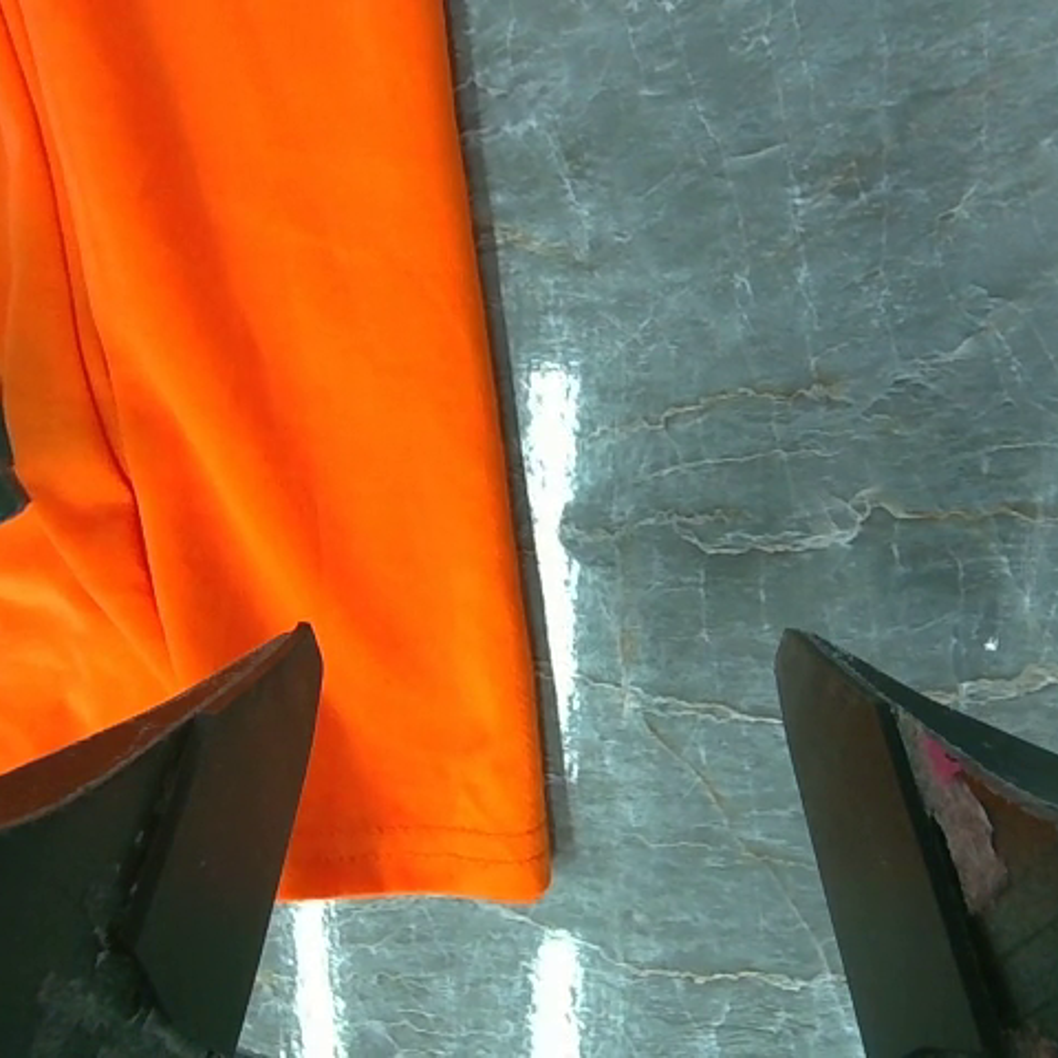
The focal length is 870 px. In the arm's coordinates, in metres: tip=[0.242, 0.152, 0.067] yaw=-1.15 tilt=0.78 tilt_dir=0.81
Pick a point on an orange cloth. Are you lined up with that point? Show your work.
Orange cloth: pixel (157, 225)
Going straight down, the gripper lands at: (634, 585)
Gap right in the picture ≈ -0.117 m
Gap up in the picture ≈ 0.086 m
Picture right, in the arm's axes = (cos(yaw), sin(yaw)) = (cos(-1.15), sin(-1.15)) = (0.408, -0.913)
Picture up, in the arm's axes = (-sin(yaw), cos(yaw)) = (0.913, 0.408)
Move = gap right × picture right + gap up × picture up = -0.117 × (0.408, -0.913) + 0.086 × (0.913, 0.408) = (0.031, 0.142) m
Goal = tip + move = (0.242, 0.152) + (0.031, 0.142) = (0.273, 0.294) m
Length of the move = √(0.031² + 0.142²) = 0.145 m
Lined up (within 0.02 m)? 0.145 ≥ 0.02, so no
